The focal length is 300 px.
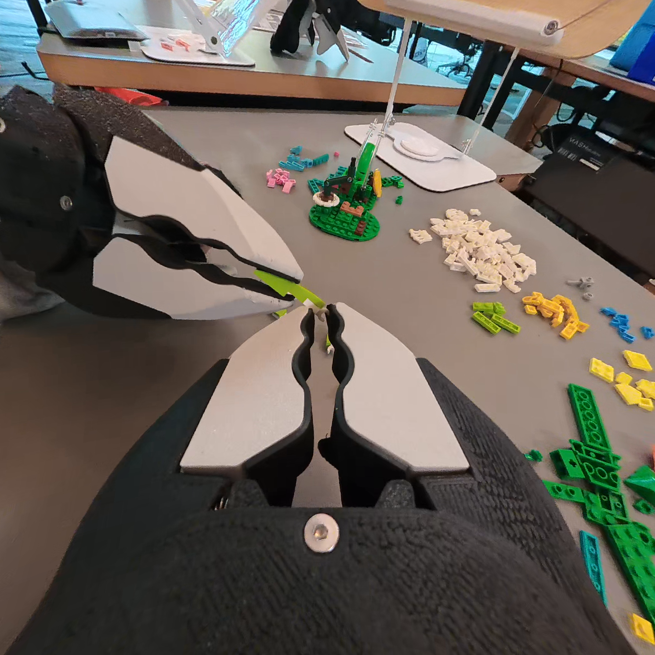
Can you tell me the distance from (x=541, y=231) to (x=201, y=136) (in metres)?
0.476

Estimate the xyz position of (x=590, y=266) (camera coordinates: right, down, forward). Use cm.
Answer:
(30.8, -7.3, 35.1)

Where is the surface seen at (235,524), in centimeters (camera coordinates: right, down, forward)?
(-1.6, 3.4, 5.1)

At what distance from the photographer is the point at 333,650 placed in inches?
1.52

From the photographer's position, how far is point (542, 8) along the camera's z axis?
0.332 meters

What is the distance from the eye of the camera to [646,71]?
3.988 feet

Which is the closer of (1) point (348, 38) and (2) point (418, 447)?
(2) point (418, 447)

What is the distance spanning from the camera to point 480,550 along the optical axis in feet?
0.158

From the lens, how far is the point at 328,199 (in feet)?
1.030

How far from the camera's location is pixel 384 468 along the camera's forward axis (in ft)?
0.216

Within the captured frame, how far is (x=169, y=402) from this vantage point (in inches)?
7.03

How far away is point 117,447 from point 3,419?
0.064 meters

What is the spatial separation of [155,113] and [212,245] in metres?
0.470

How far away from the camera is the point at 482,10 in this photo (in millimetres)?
336

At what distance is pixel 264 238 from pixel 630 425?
0.947 ft

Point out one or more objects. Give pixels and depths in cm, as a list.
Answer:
- grey table (391, 280): 28.1 cm
- green brick model (343, 219): 31.4 cm

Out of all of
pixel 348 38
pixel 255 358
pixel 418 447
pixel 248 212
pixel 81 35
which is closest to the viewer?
pixel 418 447

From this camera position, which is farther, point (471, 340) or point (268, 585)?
point (471, 340)
